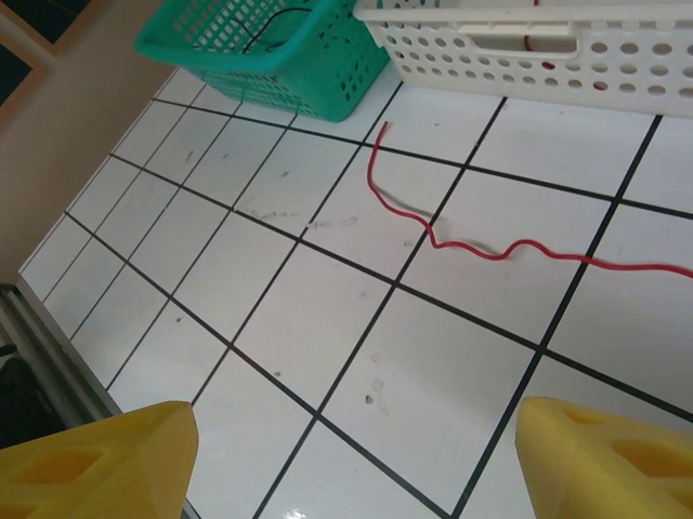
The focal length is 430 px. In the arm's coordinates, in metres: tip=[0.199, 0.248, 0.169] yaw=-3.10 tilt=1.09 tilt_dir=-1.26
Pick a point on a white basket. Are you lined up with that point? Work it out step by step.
White basket: at (622, 56)
Spot straight below the gripper: (497, 482)
Offset right in the image: about 0.115 m
Offset up in the image: about 0.197 m
Image right, in the arm's axes = (cos(yaw), sin(yaw)) = (cos(-3.10), sin(-3.10)) = (-0.999, -0.042)
Image up, in the arm's axes = (-sin(yaw), cos(yaw)) = (0.042, -0.999)
Move = offset right * image right + offset up * image up = 0.115 * (-0.999, -0.042) + 0.197 * (0.042, -0.999) = (-0.107, -0.202) m
Goal = tip + move = (0.199, 0.248) + (-0.107, -0.202) = (0.092, 0.046) m
Distance to move = sqrt((-0.107)^2 + (-0.202)^2) = 0.229 m
Lined up (within 0.02 m)? 0.229 >= 0.02, so no
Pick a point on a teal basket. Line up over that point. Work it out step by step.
Teal basket: at (301, 56)
Spot straight below the gripper: (497, 482)
Offset right in the image: about -0.066 m
Offset up in the image: about 0.268 m
Image right, in the arm's axes = (cos(yaw), sin(yaw)) = (cos(-3.10), sin(-3.10)) = (-0.999, -0.042)
Image up, in the arm's axes = (-sin(yaw), cos(yaw)) = (0.042, -0.999)
Move = offset right * image right + offset up * image up = -0.066 * (-0.999, -0.042) + 0.268 * (0.042, -0.999) = (0.077, -0.265) m
Goal = tip + move = (0.199, 0.248) + (0.077, -0.265) = (0.276, -0.017) m
Distance to move = sqrt(0.077^2 + (-0.265)^2) = 0.276 m
Already lined up (within 0.02 m)? 0.276 >= 0.02, so no
